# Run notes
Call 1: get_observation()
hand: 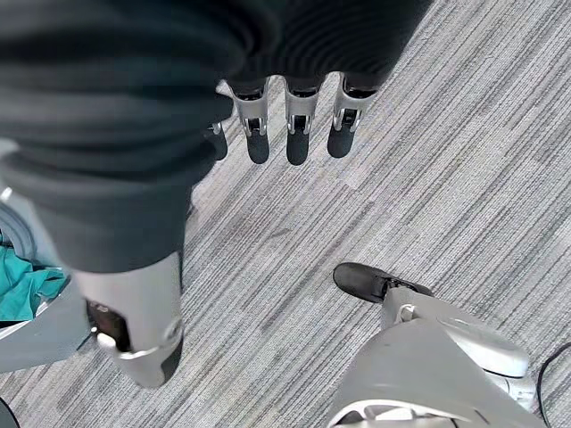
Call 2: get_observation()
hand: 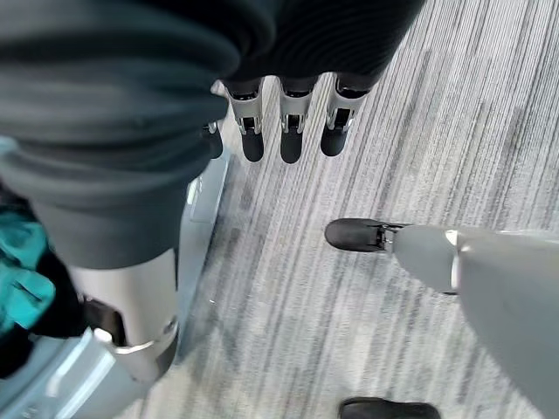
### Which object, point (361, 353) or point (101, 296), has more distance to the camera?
Point (361, 353)

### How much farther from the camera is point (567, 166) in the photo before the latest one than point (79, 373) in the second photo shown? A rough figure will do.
130 mm

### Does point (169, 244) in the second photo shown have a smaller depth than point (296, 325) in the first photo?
Yes

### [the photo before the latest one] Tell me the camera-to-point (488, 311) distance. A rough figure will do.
Approx. 516 mm

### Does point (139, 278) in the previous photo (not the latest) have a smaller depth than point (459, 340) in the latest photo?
Yes

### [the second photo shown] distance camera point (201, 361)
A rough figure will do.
Approx. 636 mm

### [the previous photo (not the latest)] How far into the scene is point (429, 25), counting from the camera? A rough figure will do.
Approx. 599 mm

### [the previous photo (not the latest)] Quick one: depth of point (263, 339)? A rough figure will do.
Approx. 609 mm

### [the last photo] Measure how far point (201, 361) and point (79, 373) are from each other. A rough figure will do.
Approx. 303 mm

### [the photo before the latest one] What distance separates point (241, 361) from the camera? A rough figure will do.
Approx. 617 mm

